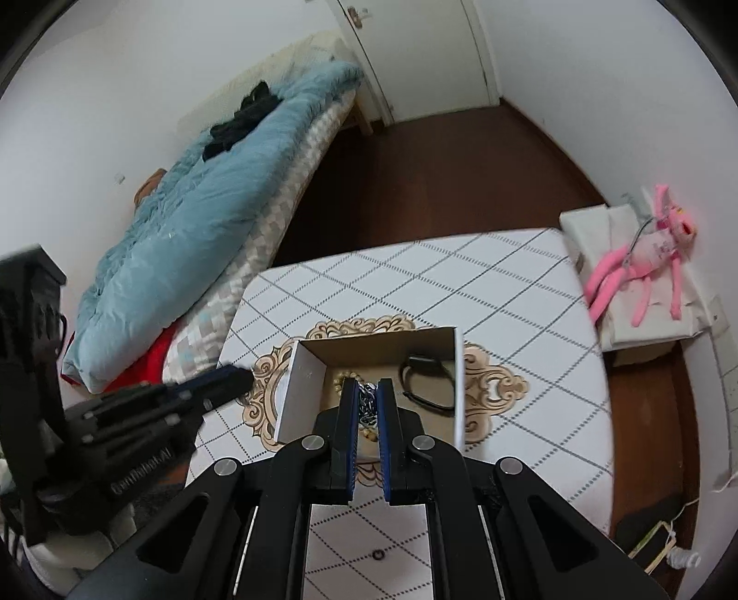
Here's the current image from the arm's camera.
I'm trying to tell which is farther from the camera, point column 207, row 120 or point column 397, row 324. Answer: Point column 207, row 120 sits farther back.
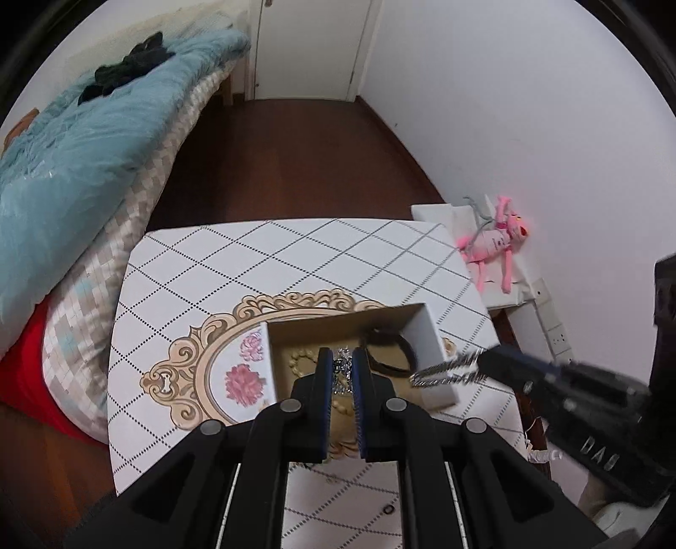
I'm trying to tell which is farther from the camera, point column 254, row 254 or point column 215, row 437. Answer: Point column 254, row 254 sits farther back.
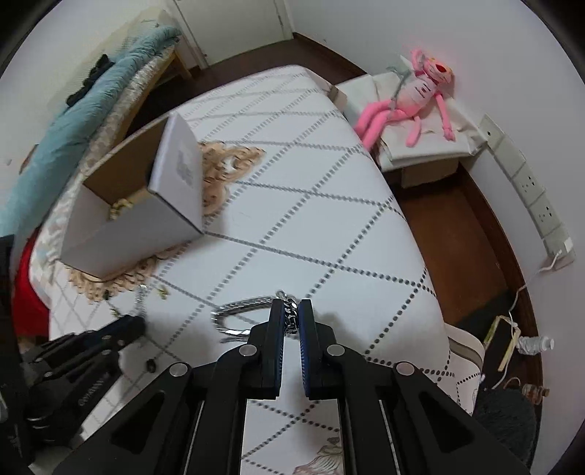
I'm trying to tell which is farther from the camera, point column 450, row 149 or point column 267, row 160. Answer: Point column 450, row 149 sits farther back.
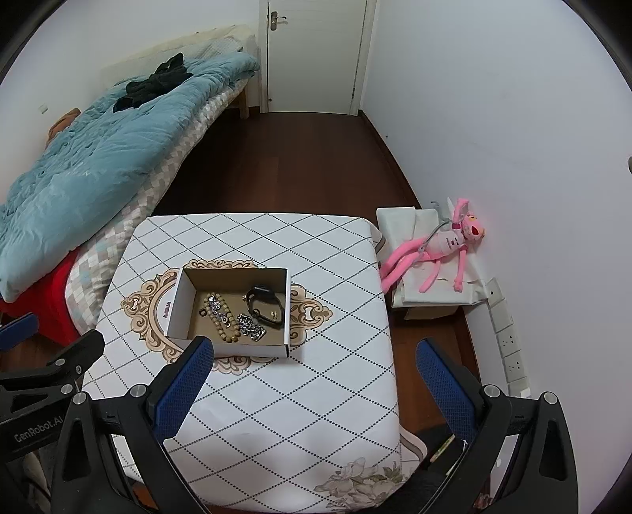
I'm trying to tell which is farther from the camera, point column 377, row 148 or point column 322, row 434. Answer: Point column 377, row 148 sits farther back.
